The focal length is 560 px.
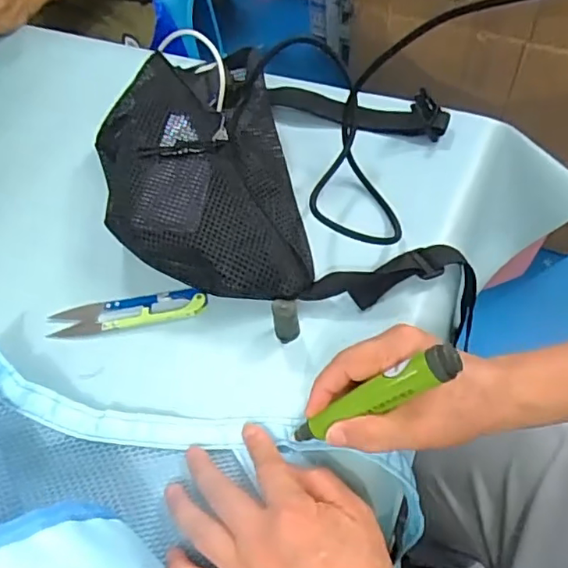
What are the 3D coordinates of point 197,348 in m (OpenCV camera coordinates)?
(-0.062, 0.046, 0.399)

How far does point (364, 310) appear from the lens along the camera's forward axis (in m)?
0.40

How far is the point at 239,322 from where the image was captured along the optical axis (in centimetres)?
40.6

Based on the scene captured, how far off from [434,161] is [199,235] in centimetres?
22.5

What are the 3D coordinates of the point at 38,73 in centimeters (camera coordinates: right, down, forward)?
(-26.8, -23.0, 61.0)

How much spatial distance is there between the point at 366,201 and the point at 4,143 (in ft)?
1.20

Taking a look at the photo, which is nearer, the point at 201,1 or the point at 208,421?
the point at 208,421

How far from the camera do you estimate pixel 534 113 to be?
1041 mm

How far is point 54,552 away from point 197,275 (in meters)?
0.20

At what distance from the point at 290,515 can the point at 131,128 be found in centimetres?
35.8

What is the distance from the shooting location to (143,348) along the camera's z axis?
40.3 centimetres

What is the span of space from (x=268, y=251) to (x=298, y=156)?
0.14 metres

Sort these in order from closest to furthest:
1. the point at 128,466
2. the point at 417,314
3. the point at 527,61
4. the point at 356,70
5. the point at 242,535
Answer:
the point at 242,535 → the point at 128,466 → the point at 417,314 → the point at 527,61 → the point at 356,70

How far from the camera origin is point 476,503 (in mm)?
504

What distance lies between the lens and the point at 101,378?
0.39 metres

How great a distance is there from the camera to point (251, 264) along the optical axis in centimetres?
39.8

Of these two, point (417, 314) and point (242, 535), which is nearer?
point (242, 535)

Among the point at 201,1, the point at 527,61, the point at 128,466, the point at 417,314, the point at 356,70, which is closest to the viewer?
the point at 128,466

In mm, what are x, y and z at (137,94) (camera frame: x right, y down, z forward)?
(-131, -170, 501)

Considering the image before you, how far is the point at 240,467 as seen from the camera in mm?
344

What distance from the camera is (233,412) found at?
0.37m

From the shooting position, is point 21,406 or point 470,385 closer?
point 470,385

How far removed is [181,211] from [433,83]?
0.84 metres
